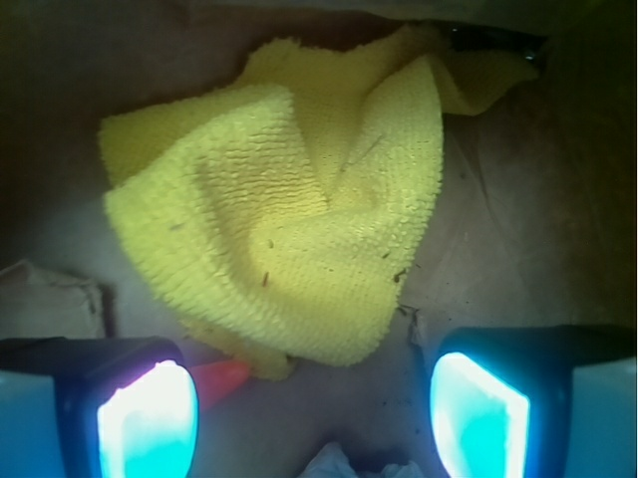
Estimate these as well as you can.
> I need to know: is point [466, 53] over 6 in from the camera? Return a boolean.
false
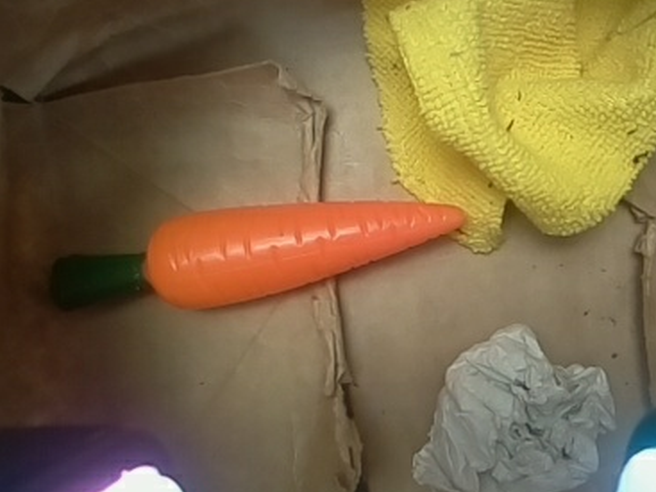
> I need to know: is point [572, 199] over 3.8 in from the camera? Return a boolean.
true
